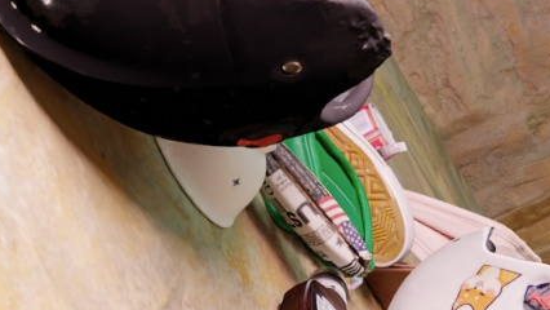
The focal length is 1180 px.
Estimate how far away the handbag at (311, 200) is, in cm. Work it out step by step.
Edge pixels: (265, 169), (375, 263)
Real span ≈ 13.4 cm
Span in pixels = √((375 − 265)² + (263 − 169)²) = 145 px
Depth = focal length × real span ÷ span in pixels = 1180 × 13.4 ÷ 145 = 109.0 cm
